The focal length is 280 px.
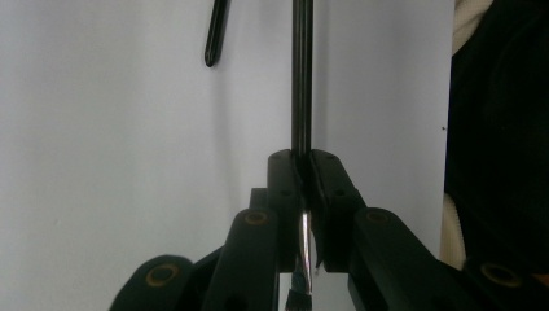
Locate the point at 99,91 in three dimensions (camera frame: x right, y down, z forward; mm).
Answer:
(-101, -37, 161)

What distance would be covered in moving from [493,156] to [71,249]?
293mm

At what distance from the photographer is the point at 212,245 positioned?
160 mm

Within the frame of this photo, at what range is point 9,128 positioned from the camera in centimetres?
15.9

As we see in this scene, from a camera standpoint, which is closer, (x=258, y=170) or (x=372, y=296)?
(x=372, y=296)

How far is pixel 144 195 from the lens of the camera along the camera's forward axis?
160mm

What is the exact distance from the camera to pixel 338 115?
163mm

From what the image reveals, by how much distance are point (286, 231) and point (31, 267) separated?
16.7 cm

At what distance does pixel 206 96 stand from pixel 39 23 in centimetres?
10.5

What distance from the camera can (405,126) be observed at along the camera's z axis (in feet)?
0.537

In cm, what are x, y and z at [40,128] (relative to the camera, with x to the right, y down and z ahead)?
(-13.4, -1.6, 15.9)

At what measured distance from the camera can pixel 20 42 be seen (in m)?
0.160

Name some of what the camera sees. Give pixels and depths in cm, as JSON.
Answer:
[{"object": "thin black brush", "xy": [301, 78], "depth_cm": 9.1}]

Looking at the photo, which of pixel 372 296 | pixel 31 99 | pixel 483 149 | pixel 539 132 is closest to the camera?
pixel 372 296

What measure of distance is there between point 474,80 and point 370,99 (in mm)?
125

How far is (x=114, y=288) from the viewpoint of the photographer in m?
0.158

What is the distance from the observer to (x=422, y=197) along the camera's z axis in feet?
0.533

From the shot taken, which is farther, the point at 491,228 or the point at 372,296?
the point at 491,228
